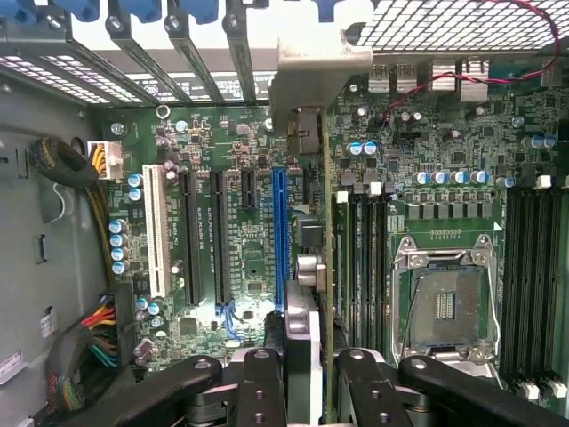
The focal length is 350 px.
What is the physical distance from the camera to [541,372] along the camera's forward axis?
254mm

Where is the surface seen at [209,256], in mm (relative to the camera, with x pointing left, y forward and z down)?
(50, 238, 27)

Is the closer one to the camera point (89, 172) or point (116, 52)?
point (116, 52)

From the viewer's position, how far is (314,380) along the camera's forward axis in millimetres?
114

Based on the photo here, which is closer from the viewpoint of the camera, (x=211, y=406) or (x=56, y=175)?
(x=211, y=406)

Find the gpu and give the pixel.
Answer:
(325, 268)

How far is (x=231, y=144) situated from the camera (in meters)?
0.233

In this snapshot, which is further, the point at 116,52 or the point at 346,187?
the point at 346,187

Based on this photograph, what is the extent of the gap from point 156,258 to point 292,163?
109 millimetres

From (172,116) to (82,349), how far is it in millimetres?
149

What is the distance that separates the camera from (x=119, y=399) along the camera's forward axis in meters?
0.082

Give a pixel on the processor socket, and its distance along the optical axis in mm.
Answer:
(444, 294), 248 mm

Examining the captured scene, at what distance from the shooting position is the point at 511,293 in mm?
249

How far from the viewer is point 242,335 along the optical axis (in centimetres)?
24.4

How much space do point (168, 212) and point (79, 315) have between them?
8.1cm

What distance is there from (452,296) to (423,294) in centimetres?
2.2

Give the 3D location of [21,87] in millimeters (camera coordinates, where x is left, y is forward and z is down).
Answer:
(124, 164, -62)

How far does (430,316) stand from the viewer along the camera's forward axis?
9.77 inches

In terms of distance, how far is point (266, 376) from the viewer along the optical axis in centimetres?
9.2
